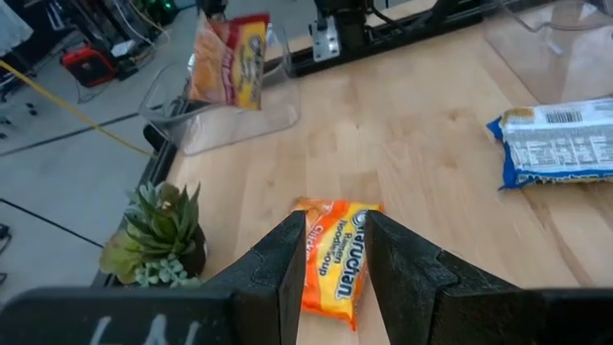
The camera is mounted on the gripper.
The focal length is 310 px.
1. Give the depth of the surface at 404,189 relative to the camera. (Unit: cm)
approximately 36.6 centimetres
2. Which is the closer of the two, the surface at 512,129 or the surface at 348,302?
the surface at 348,302
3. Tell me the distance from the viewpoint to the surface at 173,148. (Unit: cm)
approximately 57.1 centimetres
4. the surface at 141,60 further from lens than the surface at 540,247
yep
